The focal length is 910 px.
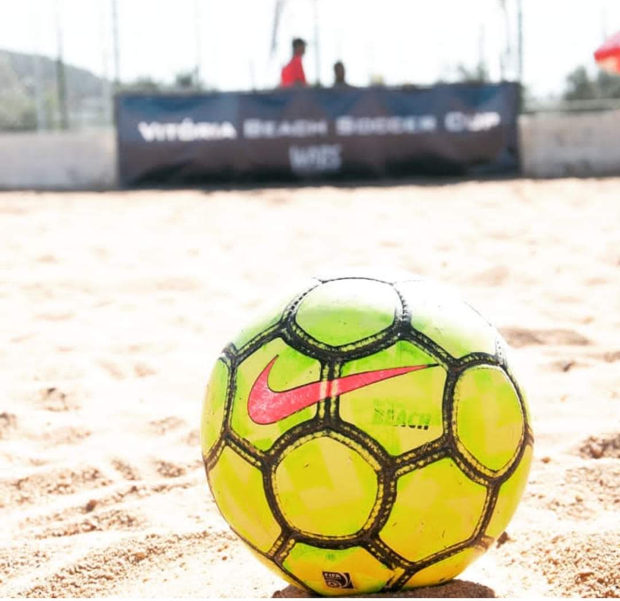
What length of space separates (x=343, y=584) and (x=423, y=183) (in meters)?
10.1

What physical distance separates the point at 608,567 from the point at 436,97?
431 inches

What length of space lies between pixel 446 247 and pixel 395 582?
527 cm

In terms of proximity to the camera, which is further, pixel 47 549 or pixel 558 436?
pixel 558 436

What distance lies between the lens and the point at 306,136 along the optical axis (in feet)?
40.9

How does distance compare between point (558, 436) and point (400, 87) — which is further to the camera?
point (400, 87)

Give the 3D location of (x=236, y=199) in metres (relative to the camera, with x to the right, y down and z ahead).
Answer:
(-0.86, -1.19, 10.70)

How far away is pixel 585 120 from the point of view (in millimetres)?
12641

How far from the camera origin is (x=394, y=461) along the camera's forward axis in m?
1.95

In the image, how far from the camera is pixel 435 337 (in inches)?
83.0

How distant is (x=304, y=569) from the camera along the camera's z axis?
2.07m

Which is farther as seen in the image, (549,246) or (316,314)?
(549,246)

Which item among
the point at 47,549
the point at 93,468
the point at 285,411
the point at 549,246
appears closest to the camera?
the point at 285,411

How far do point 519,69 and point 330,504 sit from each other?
40.8 feet

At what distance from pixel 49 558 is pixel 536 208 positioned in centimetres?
728

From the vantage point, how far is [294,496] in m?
1.99

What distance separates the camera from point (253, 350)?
2.17 meters

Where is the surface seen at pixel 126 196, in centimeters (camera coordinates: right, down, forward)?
(-228, -129, 1127)

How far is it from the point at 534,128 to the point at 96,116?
8.60 meters

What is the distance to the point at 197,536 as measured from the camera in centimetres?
268

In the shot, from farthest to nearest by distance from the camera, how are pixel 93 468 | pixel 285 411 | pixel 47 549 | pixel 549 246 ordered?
pixel 549 246
pixel 93 468
pixel 47 549
pixel 285 411

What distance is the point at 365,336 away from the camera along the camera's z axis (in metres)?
2.07

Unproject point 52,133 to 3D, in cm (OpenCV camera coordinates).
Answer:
(-374, -242, 1324)
